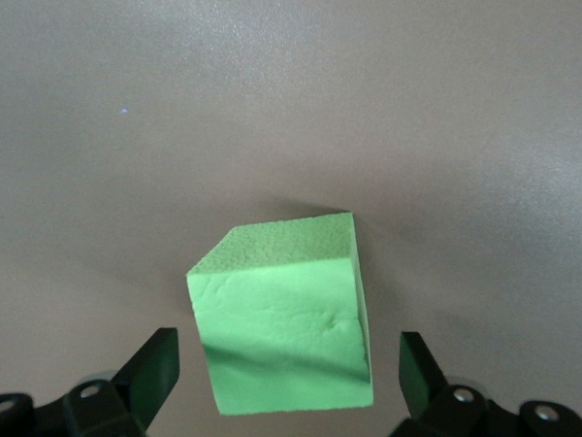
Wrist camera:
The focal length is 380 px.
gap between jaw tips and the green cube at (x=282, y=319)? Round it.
About 4 centimetres.
